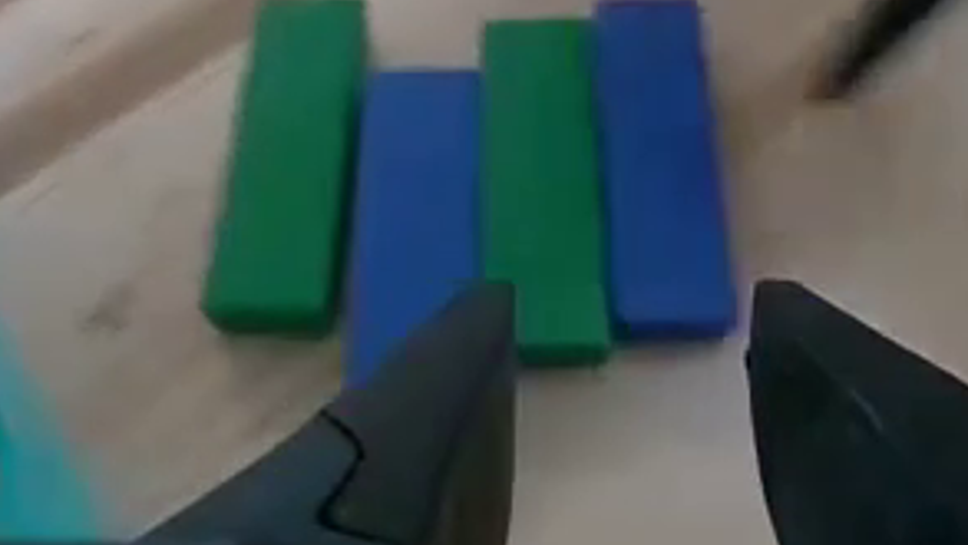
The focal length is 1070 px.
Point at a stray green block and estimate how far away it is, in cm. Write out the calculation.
Pixel: (543, 193)
Opposite edges: (483, 197), (598, 189)
Apparent size = sqrt((598 - 483)**2 + (197 - 189)**2) = 115 px
Actual size ~ 2.4 cm
Depth = focal length * actual size / apparent size = 1070 * 2.4 / 115 = 22.3 cm
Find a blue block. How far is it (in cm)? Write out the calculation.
Pixel: (665, 216)
Opposite edges: (605, 174), (720, 162)
Apparent size = sqrt((720 - 605)**2 + (174 - 162)**2) = 116 px
Actual size ~ 2.4 cm
Depth = focal length * actual size / apparent size = 1070 * 2.4 / 116 = 22.1 cm
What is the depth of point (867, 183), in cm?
23.9
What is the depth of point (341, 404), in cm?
7.8
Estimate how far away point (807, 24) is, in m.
0.259
